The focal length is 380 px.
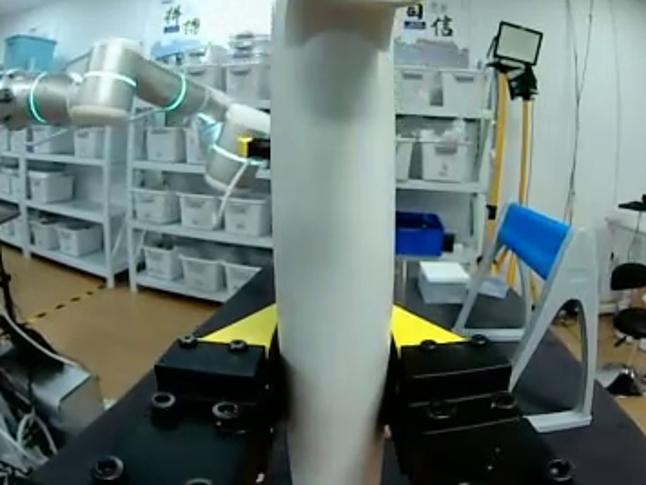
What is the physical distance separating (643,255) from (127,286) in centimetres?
407.5

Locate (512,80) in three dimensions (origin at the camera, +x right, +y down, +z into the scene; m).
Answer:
(1.165, -0.942, 1.975)

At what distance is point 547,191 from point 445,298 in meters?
2.125

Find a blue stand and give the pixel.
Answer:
(541, 242)

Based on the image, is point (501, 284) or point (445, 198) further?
point (445, 198)

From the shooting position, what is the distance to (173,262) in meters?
2.571

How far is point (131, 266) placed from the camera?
260.0 centimetres

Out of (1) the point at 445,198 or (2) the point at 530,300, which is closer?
(2) the point at 530,300

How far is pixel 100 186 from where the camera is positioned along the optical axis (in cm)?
303.1

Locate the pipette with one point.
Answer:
[331,217]

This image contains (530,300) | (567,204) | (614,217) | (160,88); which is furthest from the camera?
(567,204)

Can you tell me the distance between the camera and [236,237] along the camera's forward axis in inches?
92.18

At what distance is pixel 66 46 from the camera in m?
2.846

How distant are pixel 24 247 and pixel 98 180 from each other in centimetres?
102.0

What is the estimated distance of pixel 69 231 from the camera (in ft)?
8.797

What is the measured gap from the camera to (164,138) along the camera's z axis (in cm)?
236.0

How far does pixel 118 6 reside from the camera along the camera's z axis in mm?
2677

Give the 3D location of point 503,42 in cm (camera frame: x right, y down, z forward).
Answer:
(93.3, -98.4, 160.3)

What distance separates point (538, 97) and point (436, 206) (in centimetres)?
111.6
